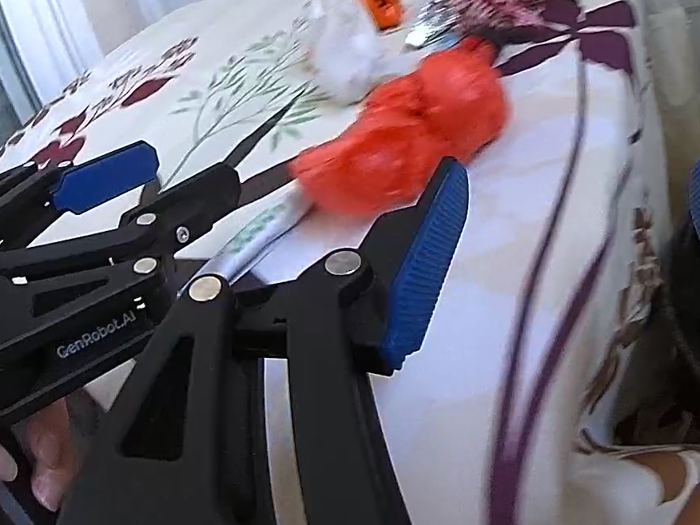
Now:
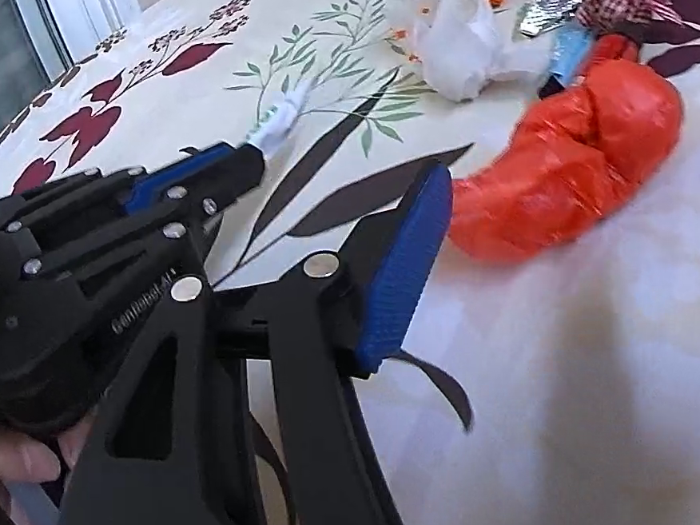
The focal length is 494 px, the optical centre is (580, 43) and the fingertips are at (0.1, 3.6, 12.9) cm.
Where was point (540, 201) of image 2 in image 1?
[368, 162]
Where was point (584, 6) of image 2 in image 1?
[461, 18]
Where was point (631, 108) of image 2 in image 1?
[449, 87]
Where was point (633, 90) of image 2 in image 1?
[454, 74]
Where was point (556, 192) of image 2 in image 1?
[381, 155]
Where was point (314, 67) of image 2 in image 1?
[242, 88]
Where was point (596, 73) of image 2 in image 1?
[429, 63]
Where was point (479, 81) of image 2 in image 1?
[361, 85]
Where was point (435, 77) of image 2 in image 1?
[326, 84]
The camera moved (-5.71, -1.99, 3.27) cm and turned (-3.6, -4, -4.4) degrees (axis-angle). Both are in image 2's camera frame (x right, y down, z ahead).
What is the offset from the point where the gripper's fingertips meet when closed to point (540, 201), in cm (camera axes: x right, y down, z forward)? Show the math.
Same point in image 1: (368, 162)
Lens distortion: too large to triangulate
Depth ≈ 14.2 cm
Right of the camera ≈ -1.2 cm
Down from the camera ≈ 4.7 cm
From the fingertips = (right, down, depth) - fingertips = (-1.2, 4.7, 14.2) - (0.1, 3.6, 12.9) = (-1.3, 1.1, 1.3) cm
Would the fingertips close on that exact spot? maybe
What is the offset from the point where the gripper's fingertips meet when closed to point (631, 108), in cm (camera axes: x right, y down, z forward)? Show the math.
Same point in image 1: (449, 87)
Lens distortion: small
With the camera's turn undone = (449, 87) rotated by (3.6, 4, 4.4) degrees = (484, 47)
Parallax in x = 484 - 631 = -147 px
Pixels from centre = 484 - 580 = -96 px
Depth = (focal length × move right - pixels from centre × move ahead) / parallax = (494 × (-5.71) - (-96) × 3.27) / (-147) = (-2820.74 - (-313.92)) / (-147) = -2506.82 / (-147) = 17.1 cm
Right of the camera = (x - centre x) × depth / focal length = (631 - 580) × 17.1 / 494 = 1.8 cm
Down from the camera = (y - centre y) × depth / focal length = (108 - 43) × 17.1 / 494 = 2.2 cm
From the fingertips = (right, down, depth) - fingertips = (1.8, 2.2, 17.1) - (0.1, 3.6, 12.9) = (1.7, -1.4, 4.2) cm
Would the fingertips close on that exact spot? no
